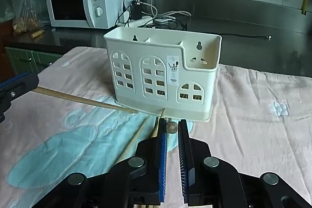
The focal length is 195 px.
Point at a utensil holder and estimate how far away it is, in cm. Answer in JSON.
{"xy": [162, 69], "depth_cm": 30.3}
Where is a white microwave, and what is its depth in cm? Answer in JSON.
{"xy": [89, 2], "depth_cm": 74.6}
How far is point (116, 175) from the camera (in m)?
0.068
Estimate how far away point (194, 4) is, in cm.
96.8
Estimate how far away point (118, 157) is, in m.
0.276
